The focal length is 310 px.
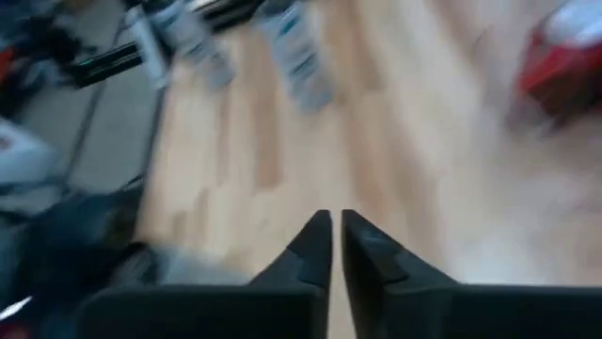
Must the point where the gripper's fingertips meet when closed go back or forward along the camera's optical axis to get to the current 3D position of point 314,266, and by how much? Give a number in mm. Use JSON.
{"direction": "back", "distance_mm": 44}

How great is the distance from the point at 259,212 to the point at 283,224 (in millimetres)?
41

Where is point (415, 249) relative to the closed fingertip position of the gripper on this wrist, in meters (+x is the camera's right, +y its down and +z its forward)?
(0.100, 0.061, 0.203)

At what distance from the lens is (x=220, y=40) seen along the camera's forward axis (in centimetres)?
62.9

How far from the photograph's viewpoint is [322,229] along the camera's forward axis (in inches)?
3.43

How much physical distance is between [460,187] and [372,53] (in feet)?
0.827

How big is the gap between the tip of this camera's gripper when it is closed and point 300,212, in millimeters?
269

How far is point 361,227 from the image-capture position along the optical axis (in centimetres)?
8.9

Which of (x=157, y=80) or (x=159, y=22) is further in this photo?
(x=157, y=80)

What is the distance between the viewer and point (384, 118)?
0.402m

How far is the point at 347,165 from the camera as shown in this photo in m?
0.386

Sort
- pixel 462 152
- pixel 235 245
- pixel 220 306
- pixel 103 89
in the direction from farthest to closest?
pixel 103 89 → pixel 235 245 → pixel 462 152 → pixel 220 306

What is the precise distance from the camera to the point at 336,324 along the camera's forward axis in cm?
30.2

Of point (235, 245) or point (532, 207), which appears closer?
point (532, 207)

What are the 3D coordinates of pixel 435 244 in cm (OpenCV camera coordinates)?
(12.9, 7.4, 30.8)

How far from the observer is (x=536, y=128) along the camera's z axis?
32.9 centimetres

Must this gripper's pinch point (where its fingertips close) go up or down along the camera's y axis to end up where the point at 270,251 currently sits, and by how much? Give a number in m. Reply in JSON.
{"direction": "down", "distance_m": 0.077}

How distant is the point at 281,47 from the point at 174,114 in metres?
0.298

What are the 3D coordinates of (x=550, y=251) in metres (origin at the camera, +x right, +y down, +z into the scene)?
(0.220, 0.073, 0.273)

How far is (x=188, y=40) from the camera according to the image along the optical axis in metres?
0.465

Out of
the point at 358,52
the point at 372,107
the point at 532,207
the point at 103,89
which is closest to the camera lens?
the point at 532,207

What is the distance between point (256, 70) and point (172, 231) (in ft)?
0.997

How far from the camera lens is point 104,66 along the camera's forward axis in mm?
698

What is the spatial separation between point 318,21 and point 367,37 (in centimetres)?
11.4

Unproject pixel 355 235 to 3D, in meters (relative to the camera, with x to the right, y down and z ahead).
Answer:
(0.013, 0.017, 0.082)

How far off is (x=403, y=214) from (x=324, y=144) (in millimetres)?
141
